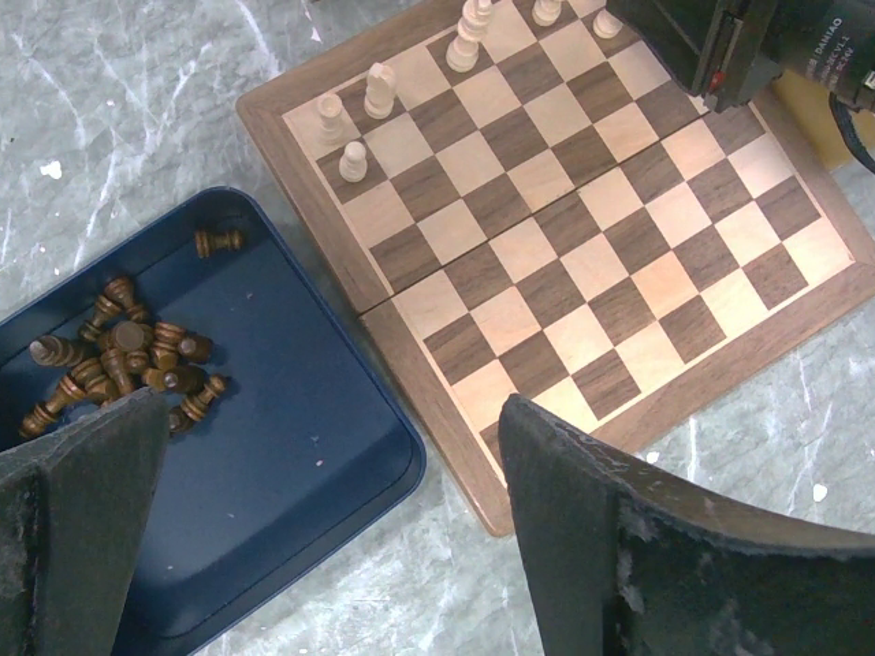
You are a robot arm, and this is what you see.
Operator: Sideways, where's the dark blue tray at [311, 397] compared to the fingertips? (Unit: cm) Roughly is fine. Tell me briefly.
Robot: Something like 2 centimeters left.
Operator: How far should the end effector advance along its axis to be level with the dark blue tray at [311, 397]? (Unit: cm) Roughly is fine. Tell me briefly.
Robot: Estimated 11 centimeters.
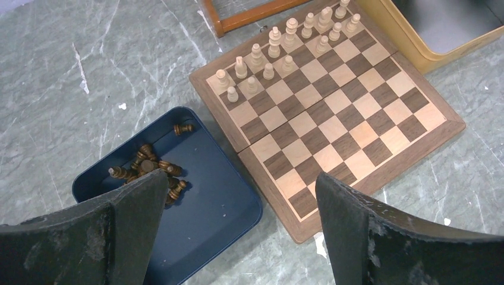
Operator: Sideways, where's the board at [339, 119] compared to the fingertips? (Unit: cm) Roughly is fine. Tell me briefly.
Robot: Something like 13 centimeters right.
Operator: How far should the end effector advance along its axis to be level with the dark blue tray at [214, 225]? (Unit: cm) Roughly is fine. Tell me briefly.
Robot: Estimated 6 centimeters.
